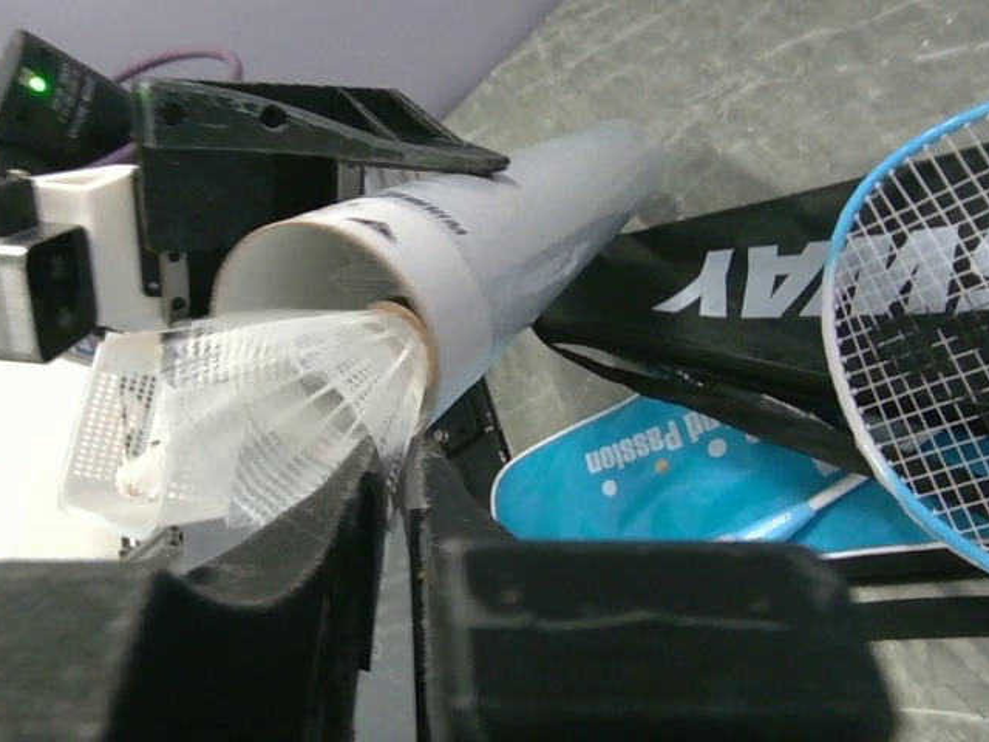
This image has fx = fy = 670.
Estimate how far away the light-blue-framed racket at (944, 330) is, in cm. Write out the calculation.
Actual size ≈ 21.1 cm
Opposite edges: (944, 122), (944, 543)
Size in pixels = 543 - 122 = 421 px
Depth = focal length · actual size / size in pixels = 670 · 21.1 / 421 = 33.6 cm
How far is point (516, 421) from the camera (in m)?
0.545
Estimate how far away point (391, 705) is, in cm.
53.7
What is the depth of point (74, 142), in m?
0.283
